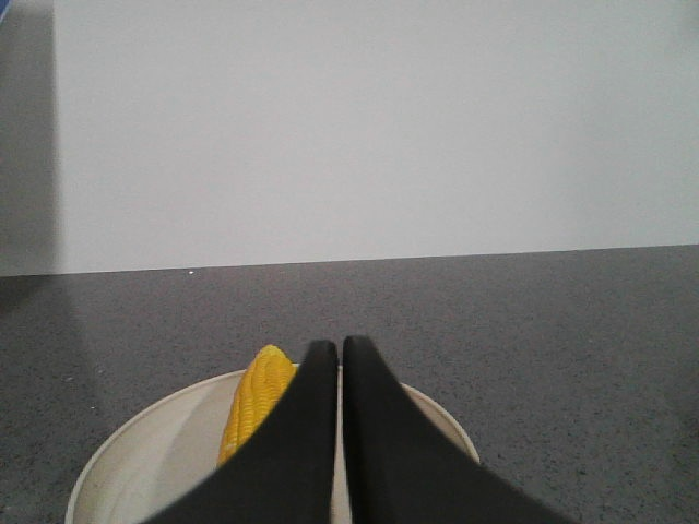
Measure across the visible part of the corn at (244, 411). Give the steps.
Real size: about 6.7 cm
Endpoints: (218, 453), (283, 353)
Apparent size = sqrt((283 - 218)^2 + (453 - 353)^2) = 119 px
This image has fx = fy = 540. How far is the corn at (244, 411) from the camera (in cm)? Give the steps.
Distance from the camera = focal length * real size / apparent size = 540 * 6.7 / 119 = 30.4 cm
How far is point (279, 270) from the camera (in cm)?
64.6
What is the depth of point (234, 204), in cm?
66.2
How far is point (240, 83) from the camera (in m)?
0.62
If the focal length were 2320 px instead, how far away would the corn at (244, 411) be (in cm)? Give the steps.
Distance from the camera = focal length * real size / apparent size = 2320 * 6.7 / 119 = 130.6 cm
